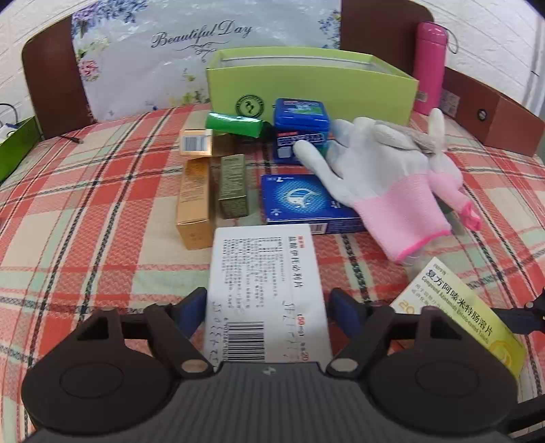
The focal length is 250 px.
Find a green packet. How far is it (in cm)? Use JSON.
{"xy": [234, 124], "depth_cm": 23.9}
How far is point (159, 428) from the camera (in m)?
0.04
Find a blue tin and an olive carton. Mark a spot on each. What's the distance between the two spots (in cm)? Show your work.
Blue tin: at (301, 119), depth: about 22.1 cm
Olive carton: at (233, 185), depth: about 20.2 cm
Offset in the image plane: about 9.0 cm
Depth offset = 22.1 - 20.2 = 1.9 cm
Total distance = sqrt(offset in the image plane^2 + depth offset^2) = sqrt(9.0^2 + 1.9^2) = 9.2 cm
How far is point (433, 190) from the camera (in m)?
0.18
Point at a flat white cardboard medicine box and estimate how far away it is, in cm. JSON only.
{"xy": [265, 289], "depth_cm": 13.5}
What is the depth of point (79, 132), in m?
0.37
